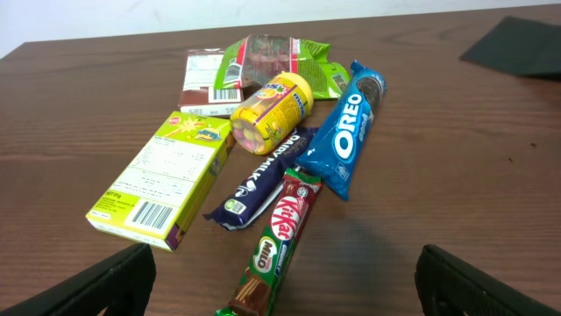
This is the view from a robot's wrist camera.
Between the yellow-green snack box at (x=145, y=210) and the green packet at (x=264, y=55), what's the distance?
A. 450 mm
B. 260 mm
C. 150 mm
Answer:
B
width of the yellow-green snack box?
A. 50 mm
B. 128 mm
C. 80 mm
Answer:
C
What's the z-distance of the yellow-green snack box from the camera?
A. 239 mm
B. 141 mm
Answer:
A
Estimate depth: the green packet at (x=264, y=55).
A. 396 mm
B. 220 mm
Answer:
A
